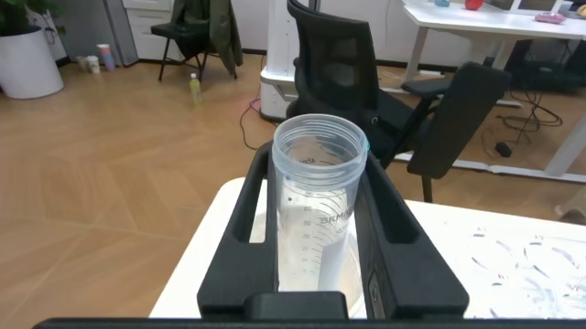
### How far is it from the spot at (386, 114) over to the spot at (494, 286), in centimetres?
80.7 centimetres or so.

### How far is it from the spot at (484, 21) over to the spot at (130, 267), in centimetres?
166.1 centimetres or so.

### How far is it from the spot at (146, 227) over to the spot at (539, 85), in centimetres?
315.9 centimetres or so.

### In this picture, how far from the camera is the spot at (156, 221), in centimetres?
It's 121.2 centimetres away.

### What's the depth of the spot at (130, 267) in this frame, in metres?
The camera is 1.045 metres from the spot at (130, 267).

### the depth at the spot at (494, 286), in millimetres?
Approximately 232 millimetres.

